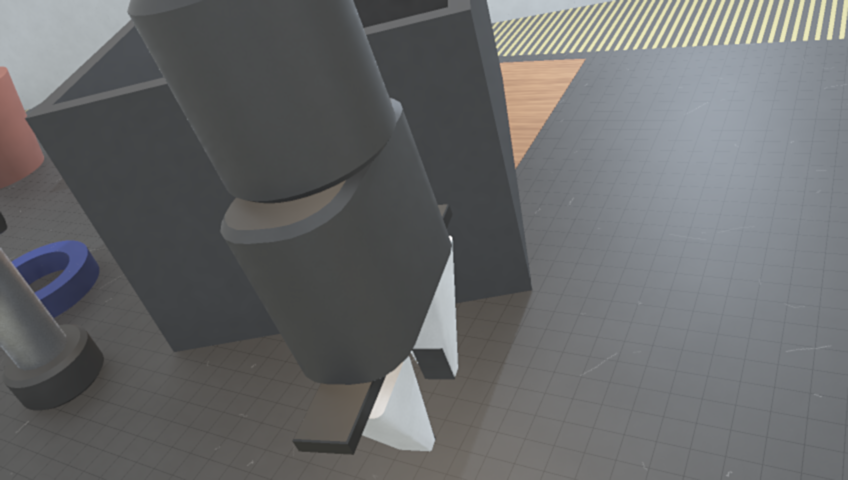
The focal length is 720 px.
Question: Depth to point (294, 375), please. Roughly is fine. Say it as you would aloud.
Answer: Fifty-four centimetres

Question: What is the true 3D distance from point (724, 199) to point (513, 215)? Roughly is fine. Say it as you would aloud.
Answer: Nineteen centimetres

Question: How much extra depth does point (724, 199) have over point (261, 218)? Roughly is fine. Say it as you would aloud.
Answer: Thirty-eight centimetres

